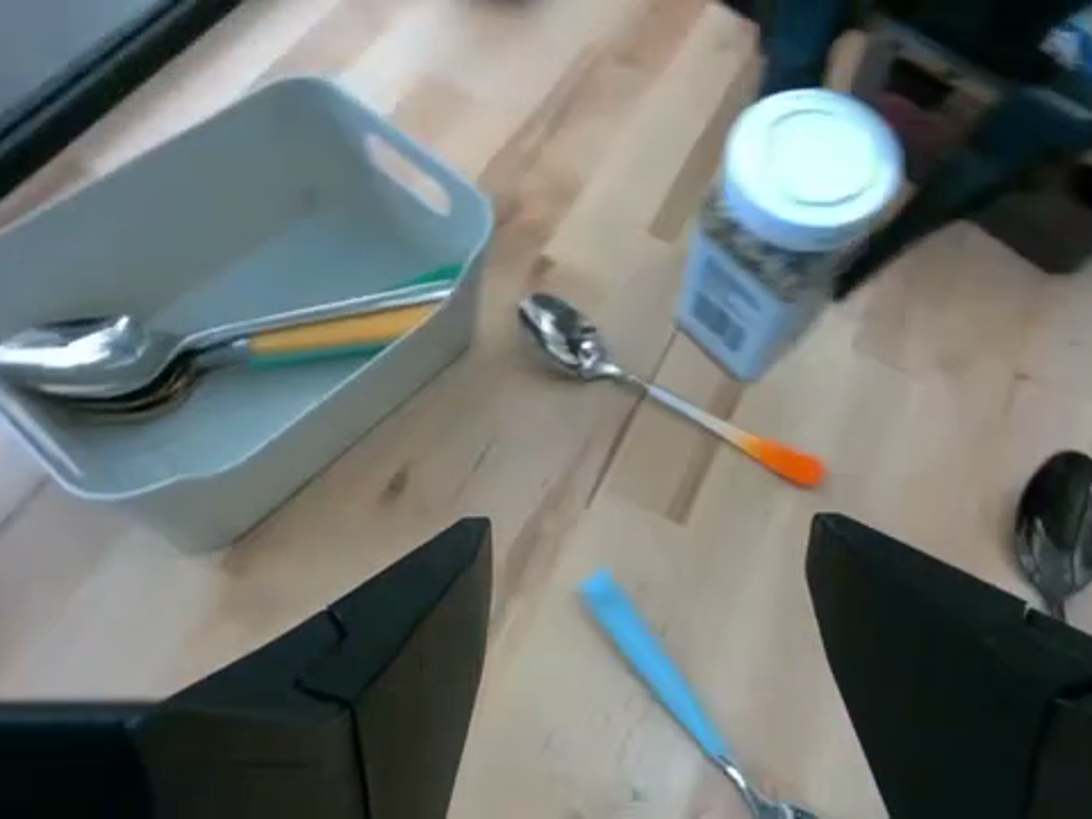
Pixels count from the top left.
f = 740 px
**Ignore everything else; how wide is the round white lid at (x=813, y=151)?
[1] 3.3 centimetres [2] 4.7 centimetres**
[2] 4.7 centimetres

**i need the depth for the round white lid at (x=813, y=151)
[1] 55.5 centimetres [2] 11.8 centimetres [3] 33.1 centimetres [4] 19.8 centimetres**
[4] 19.8 centimetres

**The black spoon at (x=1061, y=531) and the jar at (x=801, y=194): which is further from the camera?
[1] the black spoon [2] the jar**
[1] the black spoon

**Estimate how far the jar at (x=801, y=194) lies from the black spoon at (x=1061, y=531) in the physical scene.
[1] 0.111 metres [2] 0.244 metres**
[2] 0.244 metres

